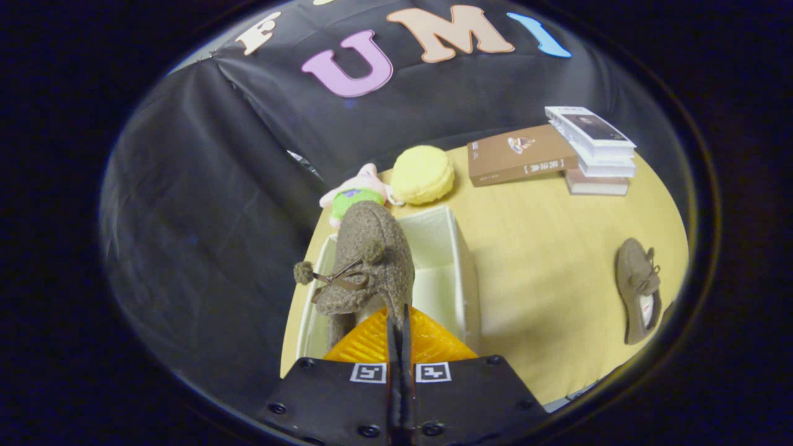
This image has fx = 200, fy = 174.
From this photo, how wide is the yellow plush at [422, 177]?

148mm

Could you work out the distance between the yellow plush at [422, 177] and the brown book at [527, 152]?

264mm

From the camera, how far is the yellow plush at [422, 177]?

436mm

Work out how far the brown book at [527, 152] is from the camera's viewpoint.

374mm

